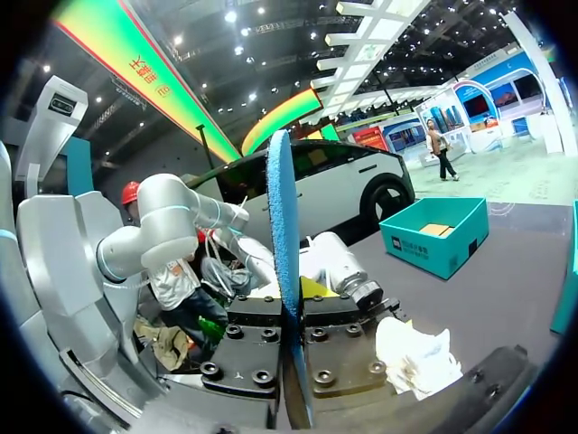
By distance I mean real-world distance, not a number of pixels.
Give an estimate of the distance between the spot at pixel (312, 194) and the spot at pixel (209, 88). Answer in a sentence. The direct distance between the spot at pixel (312, 194) and the spot at pixel (209, 88) works out to 5.262 m.
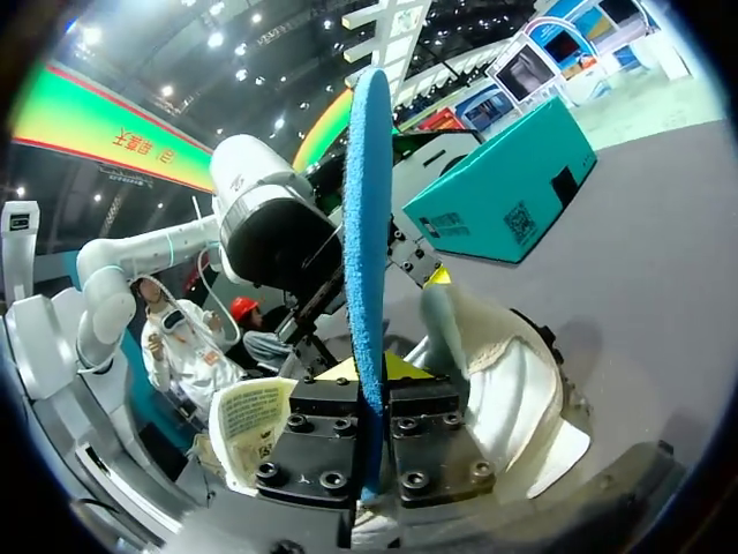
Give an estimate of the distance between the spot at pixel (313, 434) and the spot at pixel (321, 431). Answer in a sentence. The direct distance between the spot at pixel (313, 434) and the spot at pixel (321, 431) works out to 0.003 m.
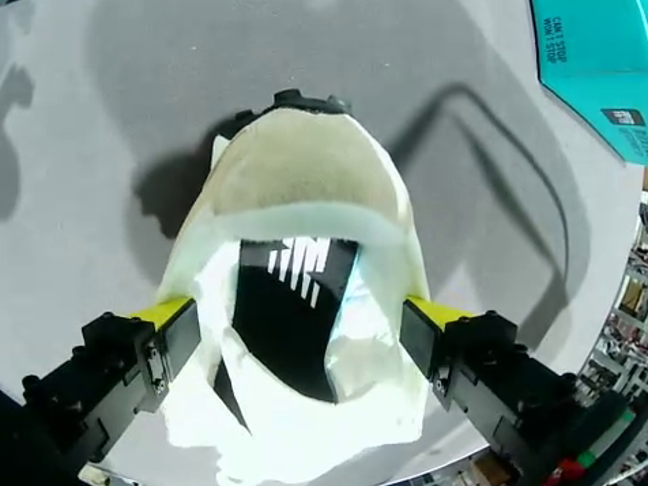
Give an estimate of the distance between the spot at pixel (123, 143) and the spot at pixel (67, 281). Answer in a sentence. The direct distance between the spot at pixel (123, 143) and the spot at pixel (67, 281) works out to 0.118 m.
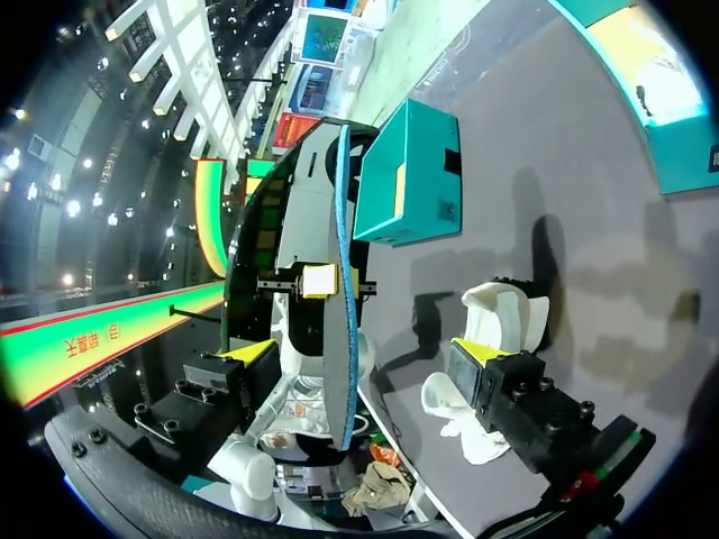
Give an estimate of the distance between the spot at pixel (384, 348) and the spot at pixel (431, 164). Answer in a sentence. The direct distance between the spot at pixel (384, 348) and the spot at pixel (431, 164) works out to 0.592 m.
